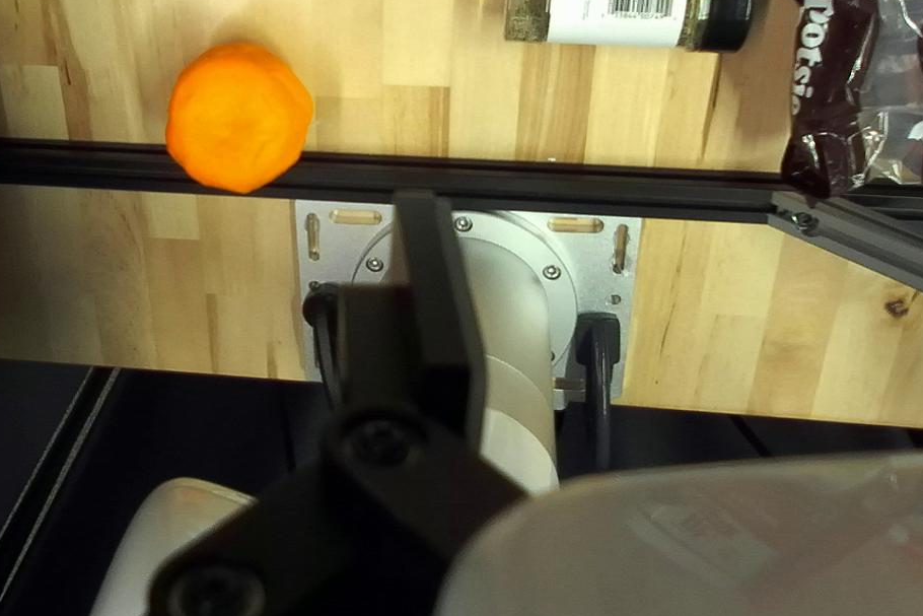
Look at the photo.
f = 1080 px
What's the camera's distance to the orange near (241, 99)? Report lengths in cm. Leave out the unit.
Answer:
51.7
What does the orange near (241, 99) measure across? Report lengths in cm. Leave out the unit.
Answer:
6.8
